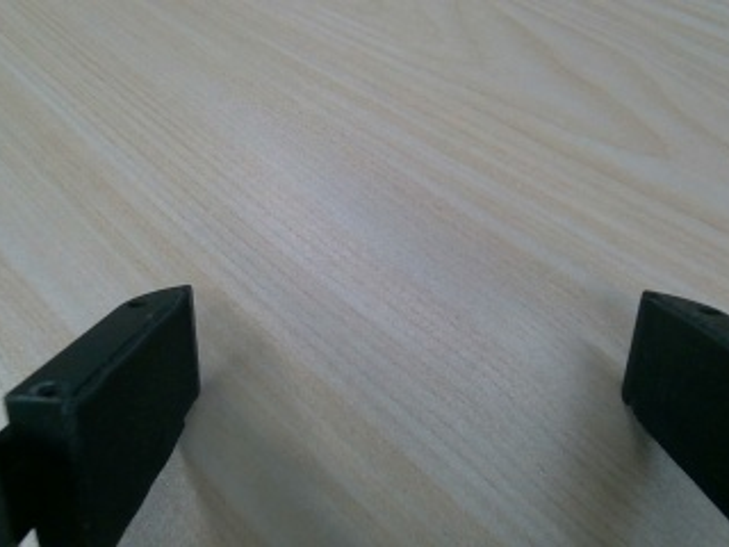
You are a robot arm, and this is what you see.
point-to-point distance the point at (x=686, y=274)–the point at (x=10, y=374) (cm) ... 15
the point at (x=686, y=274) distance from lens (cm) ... 11
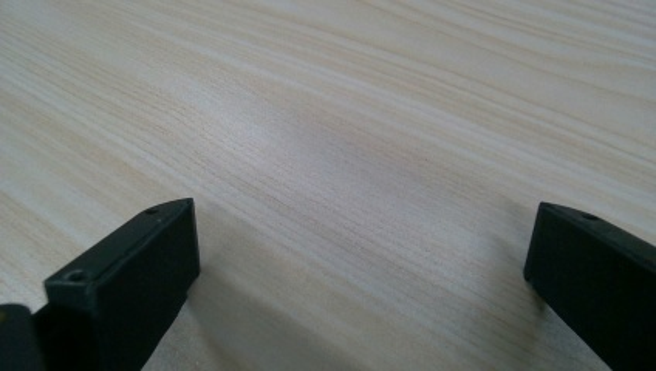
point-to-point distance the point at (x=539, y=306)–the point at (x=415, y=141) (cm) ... 6
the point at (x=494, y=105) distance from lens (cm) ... 13
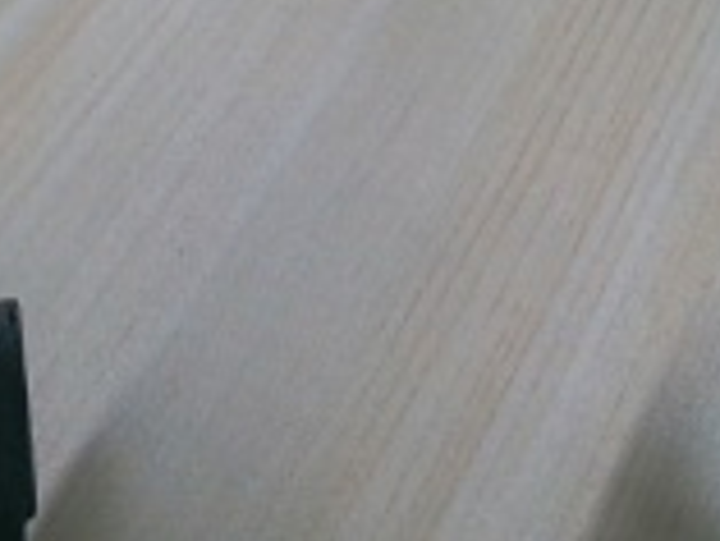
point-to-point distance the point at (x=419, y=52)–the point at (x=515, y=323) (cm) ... 4
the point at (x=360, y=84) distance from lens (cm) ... 13
